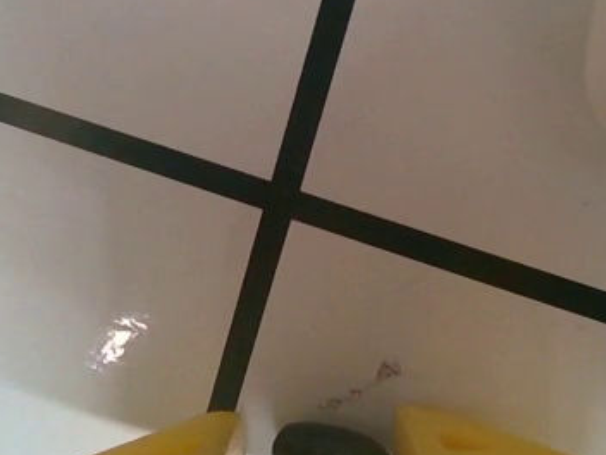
Operator: which one is more distant the point at (582, 250) or the point at (49, 400)
A) the point at (582, 250)
B) the point at (49, 400)
Robot: B) the point at (49, 400)
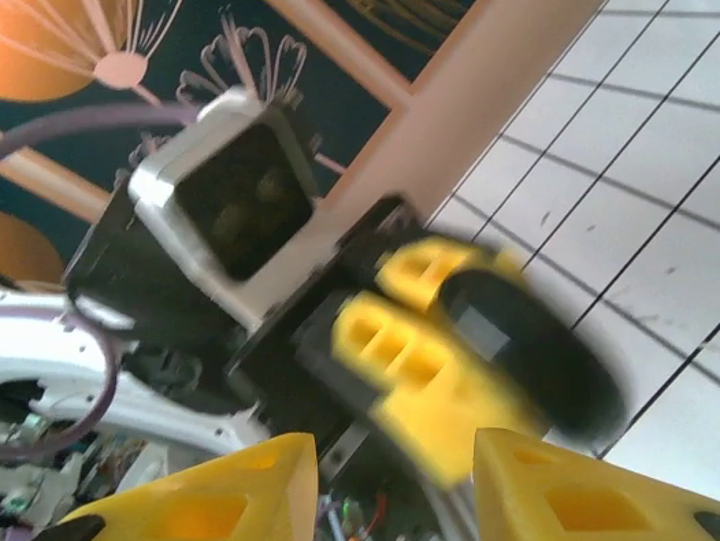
Operator: which one is more distant the point at (445, 507) or the point at (485, 470)
A) the point at (445, 507)
B) the point at (485, 470)
Robot: A) the point at (445, 507)
